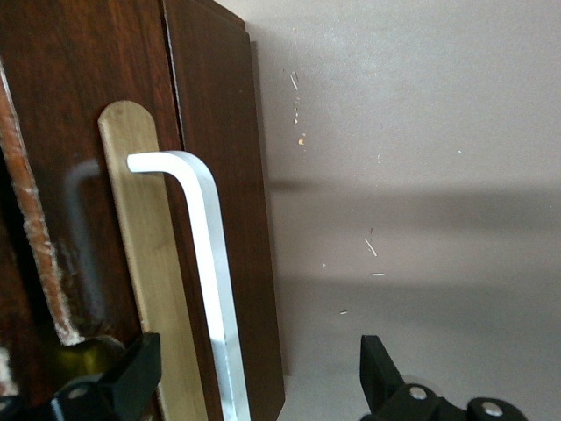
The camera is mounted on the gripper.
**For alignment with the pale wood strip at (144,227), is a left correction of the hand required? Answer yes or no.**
Yes

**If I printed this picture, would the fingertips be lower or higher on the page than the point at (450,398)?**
Higher

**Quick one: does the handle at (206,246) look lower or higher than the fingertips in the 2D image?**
Higher

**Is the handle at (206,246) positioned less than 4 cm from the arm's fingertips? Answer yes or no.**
No

